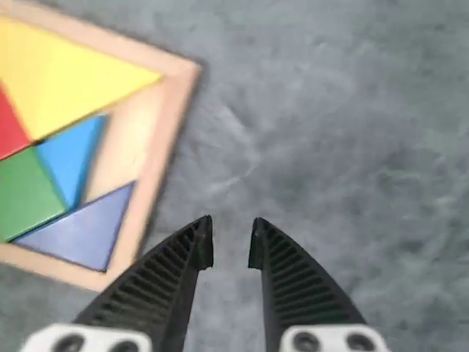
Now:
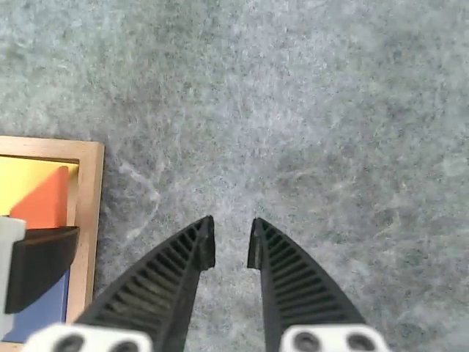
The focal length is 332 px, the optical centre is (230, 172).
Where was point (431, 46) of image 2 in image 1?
out of view
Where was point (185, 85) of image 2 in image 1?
[315, 38]
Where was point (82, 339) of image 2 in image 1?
on the gripper
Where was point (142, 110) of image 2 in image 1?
[258, 52]
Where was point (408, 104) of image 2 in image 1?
out of view
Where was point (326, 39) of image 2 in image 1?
out of view
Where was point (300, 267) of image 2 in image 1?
on the gripper
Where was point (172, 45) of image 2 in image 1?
out of view
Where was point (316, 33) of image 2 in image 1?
out of view
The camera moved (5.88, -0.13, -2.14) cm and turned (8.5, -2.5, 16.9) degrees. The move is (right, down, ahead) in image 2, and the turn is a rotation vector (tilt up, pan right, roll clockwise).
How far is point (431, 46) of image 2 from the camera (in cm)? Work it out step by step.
Same point in image 1: out of view, so can't triangulate
Depth by eye: about 19.4 cm
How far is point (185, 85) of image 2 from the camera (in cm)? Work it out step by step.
Same point in image 1: (315, 38)
Lens distortion: small
Without the rotation = (315, 38) rotated by (-8.5, 2.5, -16.9) degrees = (292, 71)
Disparity in x = 292 - 185 = 107 px
Pixels from centre = 292 - 230 = 62 px
Depth = (focal length * move right - pixels from centre * move ahead) / disparity = (332 * 5.88 - 62 * (-2.14)) / 107 = (1952.16 - (-132.68)) / 107 = 2084.84 / 107 = 19.5 cm
